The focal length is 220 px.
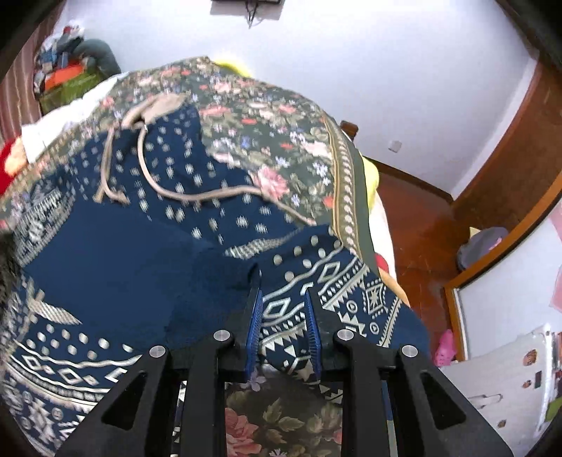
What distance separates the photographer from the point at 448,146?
4.062 ft

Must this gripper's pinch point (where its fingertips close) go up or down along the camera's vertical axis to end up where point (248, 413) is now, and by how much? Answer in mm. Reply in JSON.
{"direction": "down", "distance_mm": 93}

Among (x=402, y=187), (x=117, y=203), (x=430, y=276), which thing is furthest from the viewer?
(x=402, y=187)

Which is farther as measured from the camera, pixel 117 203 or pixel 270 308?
pixel 117 203

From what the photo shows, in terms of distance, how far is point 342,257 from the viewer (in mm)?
202

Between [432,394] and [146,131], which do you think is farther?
[146,131]

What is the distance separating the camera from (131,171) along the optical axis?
0.211m

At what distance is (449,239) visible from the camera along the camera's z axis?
127.9cm

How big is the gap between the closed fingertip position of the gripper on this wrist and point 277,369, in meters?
0.065

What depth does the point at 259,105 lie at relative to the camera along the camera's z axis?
42.7 centimetres

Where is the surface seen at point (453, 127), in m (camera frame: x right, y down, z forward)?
(1.300, -0.835, 1.099)

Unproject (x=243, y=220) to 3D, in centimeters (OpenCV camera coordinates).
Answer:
(-3.7, -1.5, 20.3)

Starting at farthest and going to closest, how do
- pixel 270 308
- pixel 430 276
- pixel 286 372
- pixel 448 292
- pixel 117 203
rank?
1. pixel 430 276
2. pixel 448 292
3. pixel 117 203
4. pixel 270 308
5. pixel 286 372

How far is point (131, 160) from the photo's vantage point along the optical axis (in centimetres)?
21.4

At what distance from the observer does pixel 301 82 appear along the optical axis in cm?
109.2

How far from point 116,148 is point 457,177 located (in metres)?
2.247

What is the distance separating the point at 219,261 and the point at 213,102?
1.579 feet

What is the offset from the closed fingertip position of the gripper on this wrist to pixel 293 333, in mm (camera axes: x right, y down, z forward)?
(7, 36, 22)

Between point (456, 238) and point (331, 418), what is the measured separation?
1799mm

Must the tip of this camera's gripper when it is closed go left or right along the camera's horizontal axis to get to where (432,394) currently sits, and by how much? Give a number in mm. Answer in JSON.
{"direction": "right", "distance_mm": 47}

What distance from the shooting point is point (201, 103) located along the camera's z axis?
445mm

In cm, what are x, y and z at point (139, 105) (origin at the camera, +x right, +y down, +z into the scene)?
(-27.9, -25.6, 29.4)

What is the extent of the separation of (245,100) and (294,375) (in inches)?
21.31

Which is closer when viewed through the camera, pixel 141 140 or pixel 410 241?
pixel 141 140

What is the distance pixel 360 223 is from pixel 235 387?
10.21 inches

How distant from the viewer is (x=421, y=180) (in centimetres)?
157.1

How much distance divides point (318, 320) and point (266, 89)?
59.9cm
